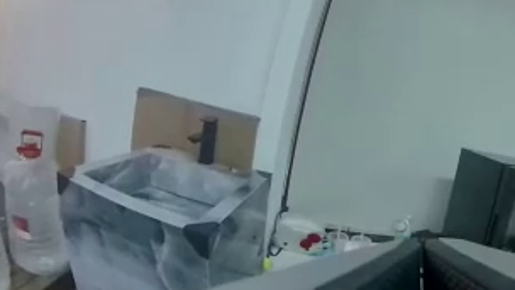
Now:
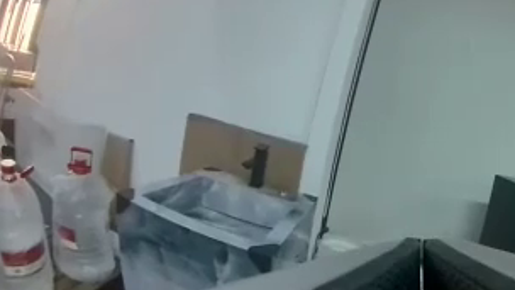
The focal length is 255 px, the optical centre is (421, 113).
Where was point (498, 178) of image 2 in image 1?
[465, 151]
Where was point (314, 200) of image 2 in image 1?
[267, 177]
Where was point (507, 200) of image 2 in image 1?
[473, 174]
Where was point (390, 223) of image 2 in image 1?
[353, 200]
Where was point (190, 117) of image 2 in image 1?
[140, 92]
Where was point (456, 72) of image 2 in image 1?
[422, 41]
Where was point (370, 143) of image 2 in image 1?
[330, 116]
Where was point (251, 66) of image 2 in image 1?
[202, 35]
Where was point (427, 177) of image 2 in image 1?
[392, 152]
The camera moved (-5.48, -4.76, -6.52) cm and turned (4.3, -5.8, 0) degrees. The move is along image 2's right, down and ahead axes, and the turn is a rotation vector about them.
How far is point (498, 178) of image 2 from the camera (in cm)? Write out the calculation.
Match in image 1: (465, 151)
Lens distortion: small
Corrected for the turn = (465, 151) rotated by (-4.3, 5.8, 0) degrees = (493, 172)
Shift in y = 172 - 178 = -6 px, too small to triangulate
Depth by eye ≈ 114.7 cm
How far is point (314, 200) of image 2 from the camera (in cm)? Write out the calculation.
Match in image 1: (267, 177)
Lens distortion: too large to triangulate
Depth by eye ≈ 98.9 cm
